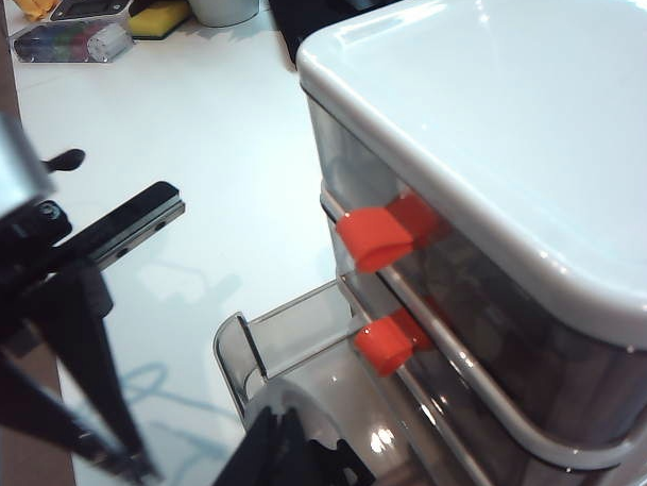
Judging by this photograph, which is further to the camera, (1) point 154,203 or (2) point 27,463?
(2) point 27,463

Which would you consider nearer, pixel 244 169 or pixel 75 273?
pixel 75 273

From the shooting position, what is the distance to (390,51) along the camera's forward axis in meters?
0.144

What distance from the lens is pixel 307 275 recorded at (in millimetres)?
412

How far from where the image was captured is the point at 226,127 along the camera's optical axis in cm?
60.9

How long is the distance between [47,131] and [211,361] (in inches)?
19.16

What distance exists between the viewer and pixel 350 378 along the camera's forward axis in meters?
0.339

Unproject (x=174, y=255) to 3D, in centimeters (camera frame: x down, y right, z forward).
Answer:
(1.2, -14.0, 45.5)

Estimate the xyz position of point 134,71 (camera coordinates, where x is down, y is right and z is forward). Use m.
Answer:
(-0.272, -0.300, 0.770)

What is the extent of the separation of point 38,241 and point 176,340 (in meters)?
0.206

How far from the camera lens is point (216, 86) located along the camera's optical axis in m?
0.695

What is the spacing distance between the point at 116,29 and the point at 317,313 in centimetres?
70.5

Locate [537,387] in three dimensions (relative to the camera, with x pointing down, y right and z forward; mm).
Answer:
(33, 49, 110)

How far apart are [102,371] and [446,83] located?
0.160 meters

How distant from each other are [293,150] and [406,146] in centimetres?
44.7

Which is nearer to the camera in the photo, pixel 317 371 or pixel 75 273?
pixel 75 273

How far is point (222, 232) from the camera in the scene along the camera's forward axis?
469mm

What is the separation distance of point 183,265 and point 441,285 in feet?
1.149

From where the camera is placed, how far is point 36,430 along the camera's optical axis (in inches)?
6.68

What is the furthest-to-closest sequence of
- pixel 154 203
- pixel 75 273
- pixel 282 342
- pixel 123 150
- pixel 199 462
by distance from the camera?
1. pixel 123 150
2. pixel 282 342
3. pixel 199 462
4. pixel 154 203
5. pixel 75 273

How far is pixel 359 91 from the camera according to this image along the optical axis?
13.2 centimetres

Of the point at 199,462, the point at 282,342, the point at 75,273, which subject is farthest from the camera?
the point at 282,342

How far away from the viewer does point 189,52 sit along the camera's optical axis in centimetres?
79.6
